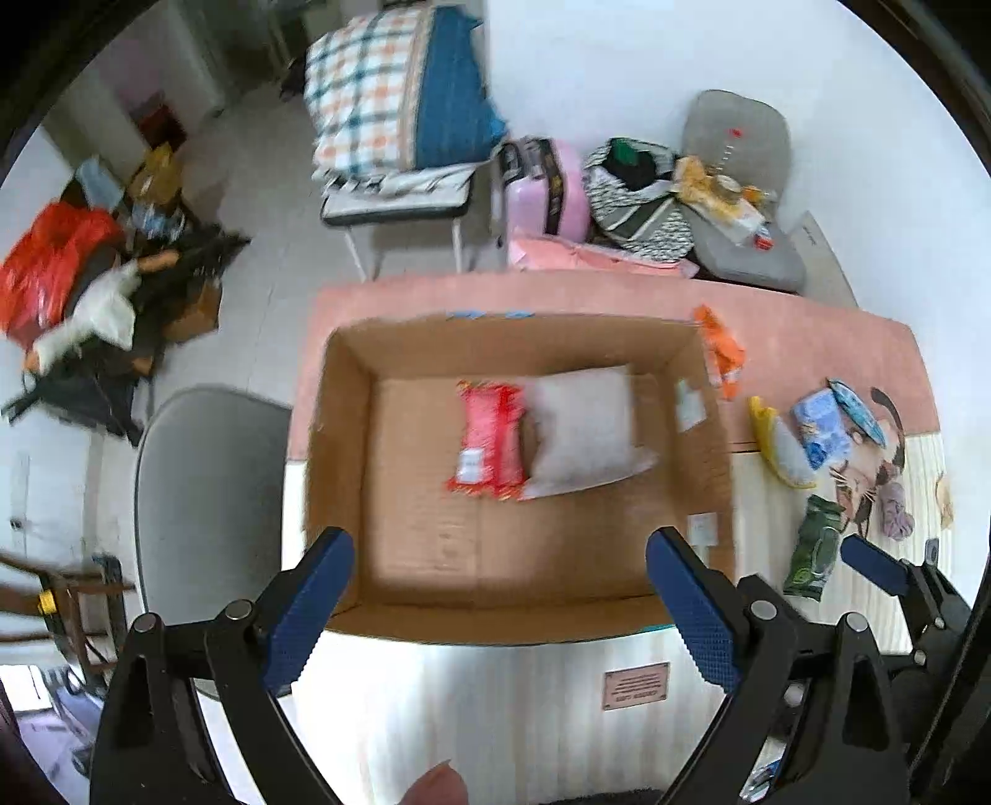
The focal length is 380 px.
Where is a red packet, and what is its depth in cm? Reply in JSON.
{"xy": [490, 443], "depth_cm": 35.4}
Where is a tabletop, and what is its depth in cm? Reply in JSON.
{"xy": [471, 700], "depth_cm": 31.6}
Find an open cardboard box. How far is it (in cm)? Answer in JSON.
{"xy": [347, 471], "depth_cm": 33.9}
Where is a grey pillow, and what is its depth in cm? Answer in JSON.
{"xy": [586, 428], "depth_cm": 33.4}
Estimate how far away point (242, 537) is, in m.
0.37
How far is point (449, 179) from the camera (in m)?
0.88
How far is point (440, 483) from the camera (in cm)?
37.6
